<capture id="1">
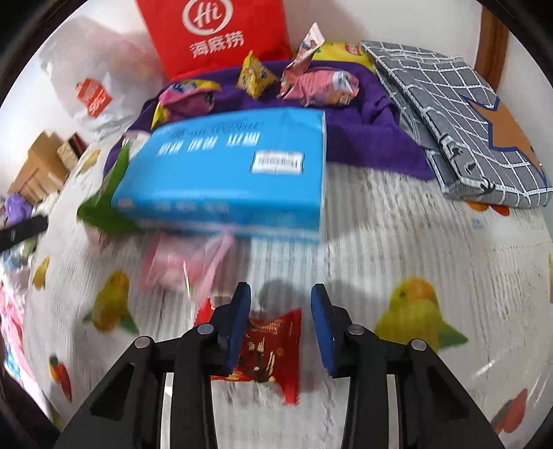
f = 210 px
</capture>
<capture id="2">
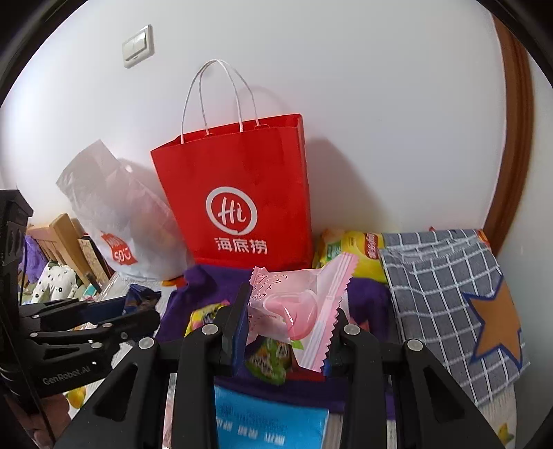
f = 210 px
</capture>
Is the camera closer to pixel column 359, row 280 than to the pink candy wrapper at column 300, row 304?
nope
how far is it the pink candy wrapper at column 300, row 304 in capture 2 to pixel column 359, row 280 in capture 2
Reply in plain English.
Roughly 0.268m in a straight line.
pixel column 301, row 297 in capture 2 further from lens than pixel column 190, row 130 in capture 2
nope
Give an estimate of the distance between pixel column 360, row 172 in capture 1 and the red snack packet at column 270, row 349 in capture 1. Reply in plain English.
About 0.154m.
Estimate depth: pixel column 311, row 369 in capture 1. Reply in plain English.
Pixel column 311, row 369 in capture 1 sits about 0.106m away.
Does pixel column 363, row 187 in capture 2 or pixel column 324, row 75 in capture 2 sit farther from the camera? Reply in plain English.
Pixel column 363, row 187 in capture 2 lies farther out.
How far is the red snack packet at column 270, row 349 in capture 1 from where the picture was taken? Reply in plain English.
The depth is 0.098m.
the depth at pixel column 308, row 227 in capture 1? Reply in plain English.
Estimated at 0.119m.
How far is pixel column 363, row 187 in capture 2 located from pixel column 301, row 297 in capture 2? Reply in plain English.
Somewhere around 0.341m.
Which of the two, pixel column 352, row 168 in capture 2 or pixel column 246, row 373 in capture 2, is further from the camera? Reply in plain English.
Pixel column 352, row 168 in capture 2 sits farther back.
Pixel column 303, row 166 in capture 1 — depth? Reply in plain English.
Close to 0.104m.
